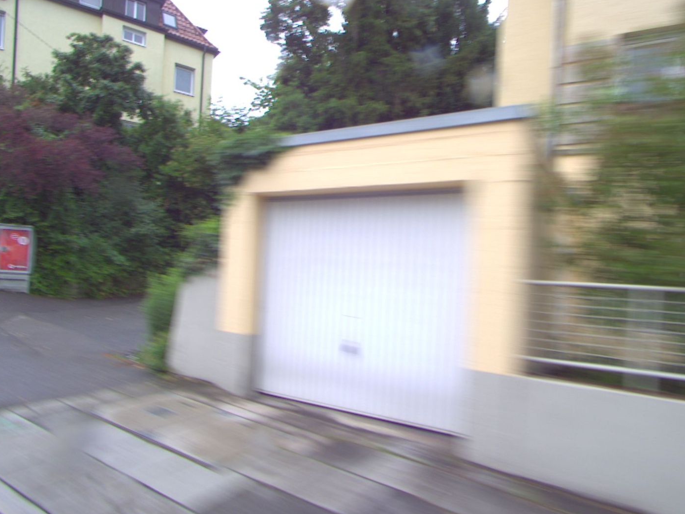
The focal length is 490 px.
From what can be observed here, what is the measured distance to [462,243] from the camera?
4.09m

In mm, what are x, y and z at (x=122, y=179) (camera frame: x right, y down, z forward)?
(-5744, -1926, 13004)

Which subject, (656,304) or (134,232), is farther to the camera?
(134,232)

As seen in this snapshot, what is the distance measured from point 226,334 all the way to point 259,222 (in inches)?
47.5

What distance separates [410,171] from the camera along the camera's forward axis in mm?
4151

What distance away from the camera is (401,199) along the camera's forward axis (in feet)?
14.5

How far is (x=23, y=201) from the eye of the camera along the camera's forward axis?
413 inches

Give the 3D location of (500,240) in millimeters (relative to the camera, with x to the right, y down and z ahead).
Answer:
(1216, -124, 3707)

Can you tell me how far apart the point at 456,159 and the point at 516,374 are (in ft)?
5.53

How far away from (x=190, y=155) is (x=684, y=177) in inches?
573

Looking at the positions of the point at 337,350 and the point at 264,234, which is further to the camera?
the point at 264,234

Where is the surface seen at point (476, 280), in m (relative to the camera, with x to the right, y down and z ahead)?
(1.06, 0.18, 3.78)

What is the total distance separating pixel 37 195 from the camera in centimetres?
1011

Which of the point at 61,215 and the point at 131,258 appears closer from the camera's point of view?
the point at 61,215

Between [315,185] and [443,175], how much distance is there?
1292mm

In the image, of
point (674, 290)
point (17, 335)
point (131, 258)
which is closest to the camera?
point (674, 290)

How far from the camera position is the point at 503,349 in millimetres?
3624

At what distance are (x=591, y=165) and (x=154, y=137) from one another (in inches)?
624

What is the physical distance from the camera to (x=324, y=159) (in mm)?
4651

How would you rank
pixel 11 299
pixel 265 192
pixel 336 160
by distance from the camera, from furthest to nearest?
pixel 11 299 > pixel 265 192 > pixel 336 160

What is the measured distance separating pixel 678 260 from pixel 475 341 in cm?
166

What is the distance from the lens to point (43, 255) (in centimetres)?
1091

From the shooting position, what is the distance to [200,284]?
5634 millimetres
